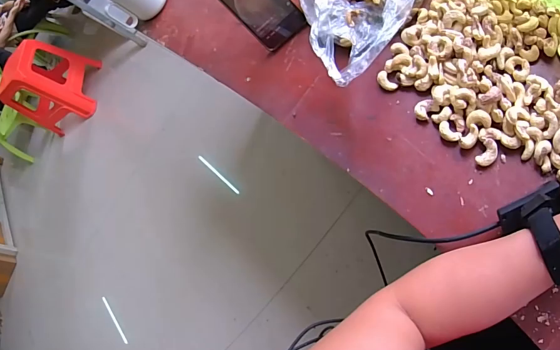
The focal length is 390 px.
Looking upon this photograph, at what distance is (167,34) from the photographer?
709mm

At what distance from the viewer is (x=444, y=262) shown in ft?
1.01

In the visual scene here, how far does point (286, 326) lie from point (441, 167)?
2.449 ft

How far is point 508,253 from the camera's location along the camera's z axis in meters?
0.27

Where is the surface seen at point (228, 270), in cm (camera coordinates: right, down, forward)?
(-15.2, 28.9, 113.7)

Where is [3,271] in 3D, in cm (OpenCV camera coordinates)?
(-168.7, 60.2, 188.8)

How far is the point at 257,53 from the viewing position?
1.849 feet

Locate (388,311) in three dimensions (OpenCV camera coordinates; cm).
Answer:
(9.7, 11.2, 30.6)

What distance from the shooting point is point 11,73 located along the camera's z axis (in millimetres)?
1562

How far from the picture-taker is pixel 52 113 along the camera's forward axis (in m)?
1.83

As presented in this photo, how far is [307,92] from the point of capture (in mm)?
499

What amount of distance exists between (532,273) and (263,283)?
0.88 m

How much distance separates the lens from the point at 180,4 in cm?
72.0

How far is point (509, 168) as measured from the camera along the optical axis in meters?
0.35

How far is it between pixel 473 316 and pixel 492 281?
3.6 cm
